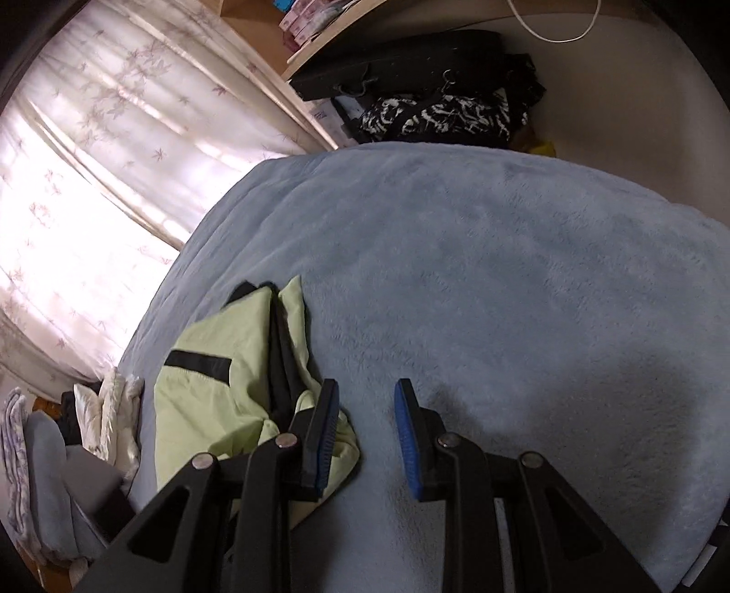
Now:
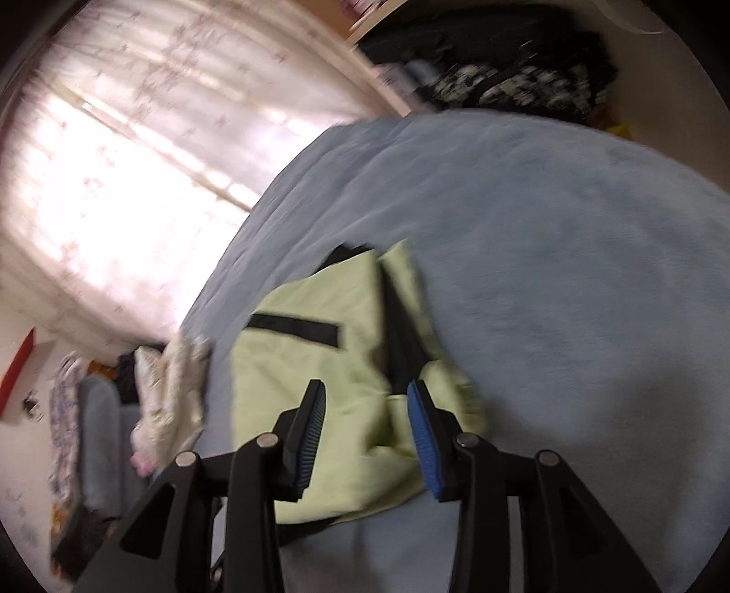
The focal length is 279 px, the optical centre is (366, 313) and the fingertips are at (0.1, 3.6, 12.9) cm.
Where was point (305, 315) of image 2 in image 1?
[209, 352]
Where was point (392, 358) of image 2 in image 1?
[273, 389]
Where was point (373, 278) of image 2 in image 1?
[263, 315]
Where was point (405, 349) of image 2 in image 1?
[286, 380]
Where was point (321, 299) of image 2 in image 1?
[224, 336]
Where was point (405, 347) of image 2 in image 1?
[286, 379]
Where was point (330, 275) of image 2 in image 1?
[232, 312]
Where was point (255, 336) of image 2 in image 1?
[171, 372]
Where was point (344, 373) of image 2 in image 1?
[232, 406]
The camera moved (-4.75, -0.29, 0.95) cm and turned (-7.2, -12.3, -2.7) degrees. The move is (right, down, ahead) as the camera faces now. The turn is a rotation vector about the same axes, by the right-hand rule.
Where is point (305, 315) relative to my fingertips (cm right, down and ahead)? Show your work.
In image 1: (209, 352)
Lens distortion: too large to triangulate
Estimated depth ≈ 28.5 cm
Right of the camera = (x - centre x) · depth / focal length = (305 - 366) · 28.5 / 279 = -6.2 cm
Down from the camera = (y - centre y) · depth / focal length = (315 - 313) · 28.5 / 279 = 0.2 cm
Offset = (right, down, depth) - fingertips = (-6.2, 0.2, 28.5) - (0.1, 3.6, 12.9) = (-6.3, -3.4, 15.6) cm
Is that point where the fingertips would close? no
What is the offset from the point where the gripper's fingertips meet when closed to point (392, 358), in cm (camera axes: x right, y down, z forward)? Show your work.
In image 1: (273, 389)
Lens distortion: too large to triangulate
Estimated depth ≈ 20.5 cm
Right of the camera = (x - centre x) · depth / focal length = (392 - 366) · 20.5 / 279 = 1.9 cm
Down from the camera = (y - centre y) · depth / focal length = (358 - 313) · 20.5 / 279 = 3.3 cm
Offset = (right, down, depth) - fingertips = (1.9, 3.3, 20.5) - (0.1, 3.6, 12.9) = (1.8, -0.3, 7.6) cm
Is that point where the fingertips would close? no
